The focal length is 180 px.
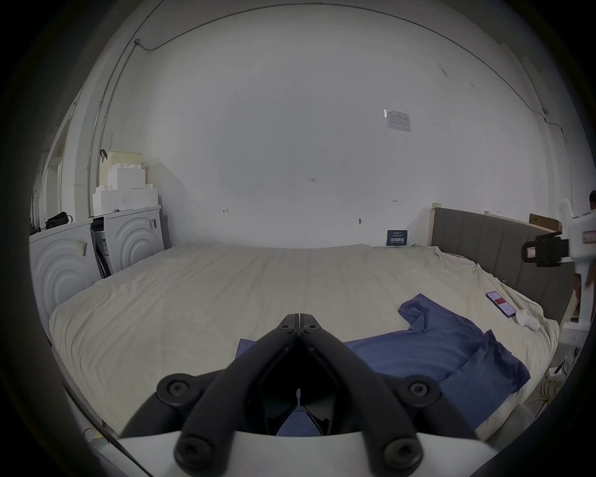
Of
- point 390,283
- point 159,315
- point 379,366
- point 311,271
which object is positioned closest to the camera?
point 379,366

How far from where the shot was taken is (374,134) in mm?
1041

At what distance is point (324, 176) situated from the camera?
1.136 meters

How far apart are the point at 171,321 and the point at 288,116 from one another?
4.324 feet

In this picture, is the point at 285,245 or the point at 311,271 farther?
the point at 285,245

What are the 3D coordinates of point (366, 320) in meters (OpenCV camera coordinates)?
(0.192, 0.230, 0.443)

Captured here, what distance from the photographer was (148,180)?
1200 mm

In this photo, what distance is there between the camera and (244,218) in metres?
1.232

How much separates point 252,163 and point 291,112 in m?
0.470

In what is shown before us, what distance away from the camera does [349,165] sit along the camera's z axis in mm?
1110

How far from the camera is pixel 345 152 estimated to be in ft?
3.574

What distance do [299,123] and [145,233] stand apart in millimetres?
1381

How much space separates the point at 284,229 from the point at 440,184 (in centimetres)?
131.4

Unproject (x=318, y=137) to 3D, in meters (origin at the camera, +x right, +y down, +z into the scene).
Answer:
(0.135, -0.698, 1.075)

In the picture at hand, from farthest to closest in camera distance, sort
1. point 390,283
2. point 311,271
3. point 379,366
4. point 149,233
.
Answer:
point 149,233
point 311,271
point 390,283
point 379,366

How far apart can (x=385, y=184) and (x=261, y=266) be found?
0.991m

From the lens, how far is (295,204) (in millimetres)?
1191

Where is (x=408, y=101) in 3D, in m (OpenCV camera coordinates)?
(0.879, -1.102, 0.938)

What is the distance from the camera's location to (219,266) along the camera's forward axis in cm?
81.2

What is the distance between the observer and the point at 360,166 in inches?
43.50

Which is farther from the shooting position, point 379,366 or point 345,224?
point 345,224

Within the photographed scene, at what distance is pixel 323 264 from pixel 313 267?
6.6 cm

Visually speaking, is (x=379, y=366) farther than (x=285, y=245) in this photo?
No
